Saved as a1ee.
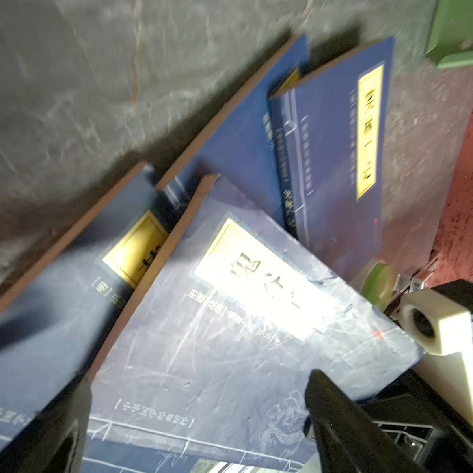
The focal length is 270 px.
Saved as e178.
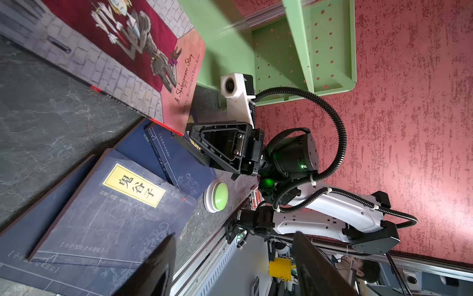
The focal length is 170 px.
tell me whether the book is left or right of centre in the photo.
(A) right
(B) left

B

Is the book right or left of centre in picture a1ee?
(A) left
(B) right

A

